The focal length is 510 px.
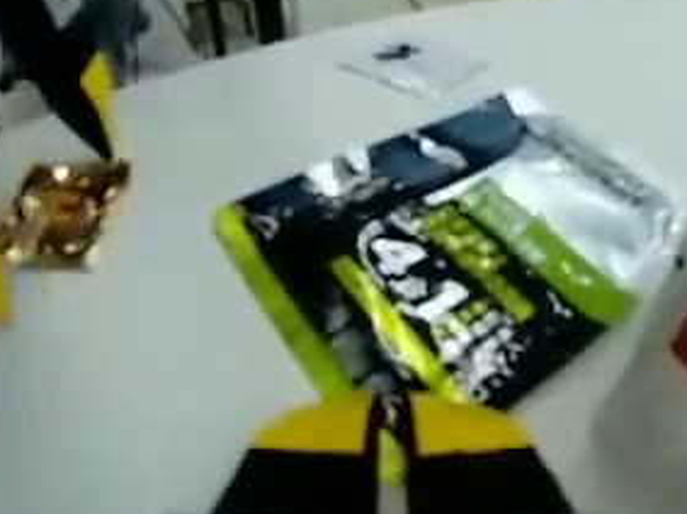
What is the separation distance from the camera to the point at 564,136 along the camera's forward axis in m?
0.214

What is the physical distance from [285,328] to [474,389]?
2.29 inches

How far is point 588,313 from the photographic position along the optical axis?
0.483 ft

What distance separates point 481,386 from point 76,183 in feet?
0.608

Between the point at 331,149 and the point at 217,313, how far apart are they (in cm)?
9.7

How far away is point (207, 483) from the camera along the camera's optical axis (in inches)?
4.75

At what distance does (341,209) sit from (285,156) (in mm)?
50

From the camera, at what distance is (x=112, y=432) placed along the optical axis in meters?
0.131

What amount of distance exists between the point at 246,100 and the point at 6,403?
7.29 inches

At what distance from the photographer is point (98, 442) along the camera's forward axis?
0.420ft

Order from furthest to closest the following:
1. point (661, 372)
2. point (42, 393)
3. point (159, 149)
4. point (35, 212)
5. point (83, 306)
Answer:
point (159, 149) > point (35, 212) > point (83, 306) > point (42, 393) > point (661, 372)

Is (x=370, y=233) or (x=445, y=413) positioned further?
(x=370, y=233)

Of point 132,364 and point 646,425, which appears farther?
point 132,364

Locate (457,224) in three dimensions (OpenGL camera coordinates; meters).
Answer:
(0.040, 0.011, -0.174)

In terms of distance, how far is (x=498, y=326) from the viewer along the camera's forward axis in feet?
0.479

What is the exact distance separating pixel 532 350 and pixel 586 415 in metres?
0.026

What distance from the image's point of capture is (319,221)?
0.589 ft

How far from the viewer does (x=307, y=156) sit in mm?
217

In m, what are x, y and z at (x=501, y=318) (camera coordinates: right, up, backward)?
(0.047, -0.020, -0.148)

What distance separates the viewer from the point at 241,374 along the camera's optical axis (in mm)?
144

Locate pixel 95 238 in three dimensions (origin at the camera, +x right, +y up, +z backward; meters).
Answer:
(-0.098, 0.004, -0.184)

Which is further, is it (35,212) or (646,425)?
(35,212)

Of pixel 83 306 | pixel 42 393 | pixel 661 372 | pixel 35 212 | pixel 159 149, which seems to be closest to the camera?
pixel 661 372
